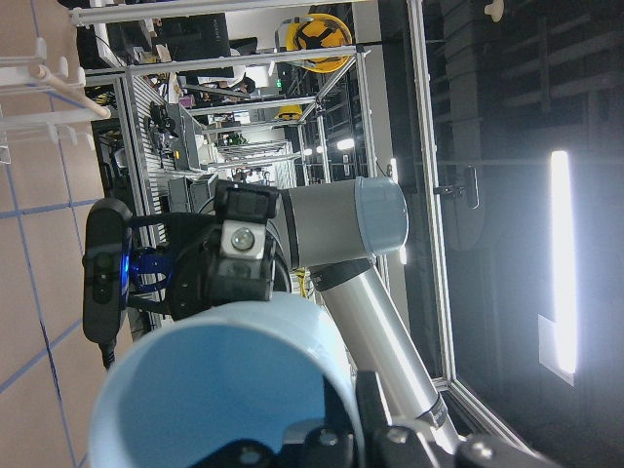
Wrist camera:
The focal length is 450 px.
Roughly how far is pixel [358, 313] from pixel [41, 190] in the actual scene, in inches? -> about 26.7 in
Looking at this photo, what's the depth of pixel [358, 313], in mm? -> about 515 mm
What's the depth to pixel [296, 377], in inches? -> about 8.0 in
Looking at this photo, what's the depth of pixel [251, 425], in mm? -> about 193 mm
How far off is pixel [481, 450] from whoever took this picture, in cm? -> about 10.4 cm
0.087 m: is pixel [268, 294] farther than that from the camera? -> yep
